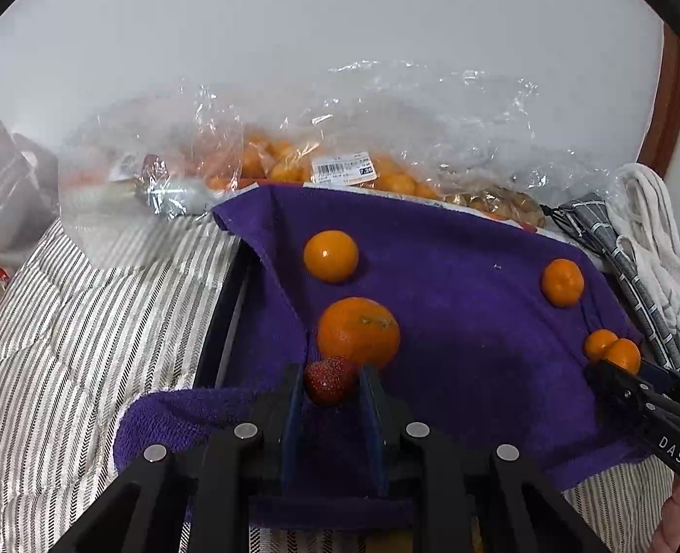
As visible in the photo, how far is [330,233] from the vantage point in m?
0.185

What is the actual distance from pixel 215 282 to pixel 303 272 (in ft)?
0.195

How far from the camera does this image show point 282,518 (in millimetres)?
74

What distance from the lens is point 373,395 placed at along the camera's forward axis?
93mm

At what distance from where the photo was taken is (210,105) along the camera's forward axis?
0.233 meters

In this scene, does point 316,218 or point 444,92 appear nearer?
point 316,218

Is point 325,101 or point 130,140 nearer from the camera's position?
point 130,140

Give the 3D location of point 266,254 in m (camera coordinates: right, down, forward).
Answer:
(-0.039, -0.012, 0.154)

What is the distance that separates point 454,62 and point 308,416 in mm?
345

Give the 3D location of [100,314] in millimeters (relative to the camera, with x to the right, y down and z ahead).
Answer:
(-159, 22, 151)

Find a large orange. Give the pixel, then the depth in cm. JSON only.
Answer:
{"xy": [358, 332], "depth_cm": 13.4}

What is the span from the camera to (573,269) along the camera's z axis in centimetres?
20.1

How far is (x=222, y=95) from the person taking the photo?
0.900ft

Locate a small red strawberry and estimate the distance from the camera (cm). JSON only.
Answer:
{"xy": [329, 381], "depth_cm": 11.1}

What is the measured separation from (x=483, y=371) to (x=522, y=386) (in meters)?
0.032

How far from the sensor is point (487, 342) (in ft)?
0.581

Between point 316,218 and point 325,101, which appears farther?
point 325,101

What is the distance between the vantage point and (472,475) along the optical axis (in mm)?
59

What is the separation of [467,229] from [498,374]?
12.5 centimetres

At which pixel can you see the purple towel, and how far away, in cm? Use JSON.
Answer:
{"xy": [457, 348], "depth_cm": 17.0}
